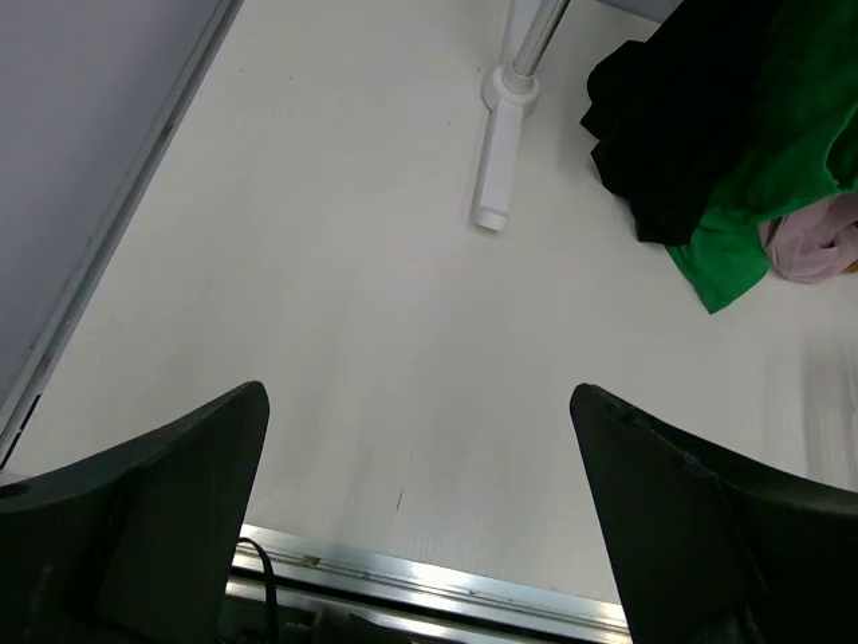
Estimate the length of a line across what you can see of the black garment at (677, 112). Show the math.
Real span ≈ 17.9 cm
Edge pixels: (588, 91), (748, 129)
Span in the image = √((748 - 588)² + (129 - 91)²) = 164 px
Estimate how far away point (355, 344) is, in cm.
45.5
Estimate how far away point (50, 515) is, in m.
0.06
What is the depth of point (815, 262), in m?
0.56
